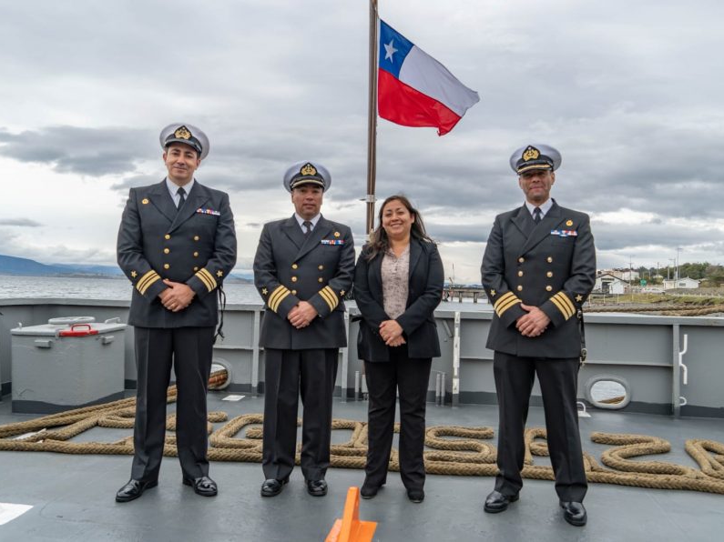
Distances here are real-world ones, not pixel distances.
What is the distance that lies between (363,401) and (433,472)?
1960 mm

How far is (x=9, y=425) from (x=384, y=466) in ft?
8.73

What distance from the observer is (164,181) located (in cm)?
304

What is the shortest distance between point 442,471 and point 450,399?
1936 millimetres

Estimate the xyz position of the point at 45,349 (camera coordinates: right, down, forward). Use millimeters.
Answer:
(-2380, 594, 4469)

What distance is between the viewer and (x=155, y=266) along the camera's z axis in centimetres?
291

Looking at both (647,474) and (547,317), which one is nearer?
(547,317)

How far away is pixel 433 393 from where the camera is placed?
16.8ft

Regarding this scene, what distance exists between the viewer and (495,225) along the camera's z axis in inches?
116

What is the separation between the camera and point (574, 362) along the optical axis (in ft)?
8.98

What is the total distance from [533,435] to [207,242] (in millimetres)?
2504

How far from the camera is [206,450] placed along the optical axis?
9.83ft

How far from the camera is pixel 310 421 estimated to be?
117 inches

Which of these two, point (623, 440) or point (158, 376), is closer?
point (158, 376)

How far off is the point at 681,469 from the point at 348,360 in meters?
2.75

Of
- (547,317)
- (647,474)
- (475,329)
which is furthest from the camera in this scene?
(475,329)

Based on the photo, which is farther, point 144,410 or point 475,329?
point 475,329

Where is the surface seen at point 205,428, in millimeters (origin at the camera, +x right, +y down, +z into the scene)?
(-796, 804, 2997)

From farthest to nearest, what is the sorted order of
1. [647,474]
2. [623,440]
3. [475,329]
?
1. [475,329]
2. [623,440]
3. [647,474]

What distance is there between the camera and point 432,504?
2.76 m

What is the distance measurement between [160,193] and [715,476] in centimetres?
334

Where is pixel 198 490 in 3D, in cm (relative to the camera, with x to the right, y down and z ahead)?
(-79, 106, 284)

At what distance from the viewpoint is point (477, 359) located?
5053mm
